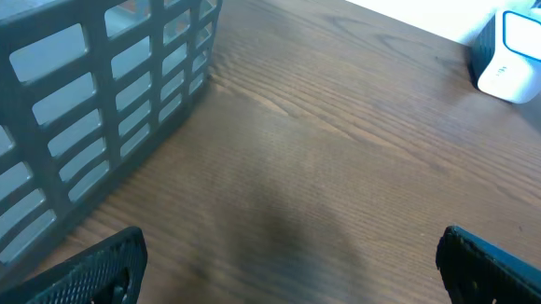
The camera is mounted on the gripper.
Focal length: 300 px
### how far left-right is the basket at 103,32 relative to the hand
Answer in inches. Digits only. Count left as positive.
+2.9

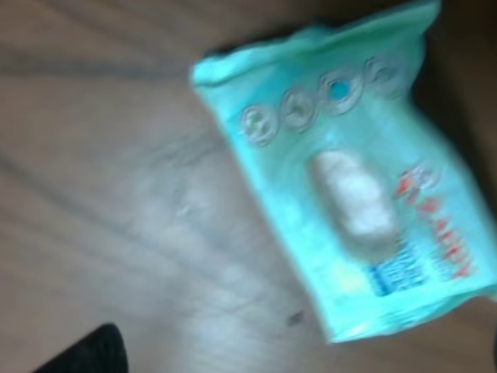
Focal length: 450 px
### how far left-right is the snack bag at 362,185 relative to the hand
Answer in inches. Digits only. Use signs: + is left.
-0.8

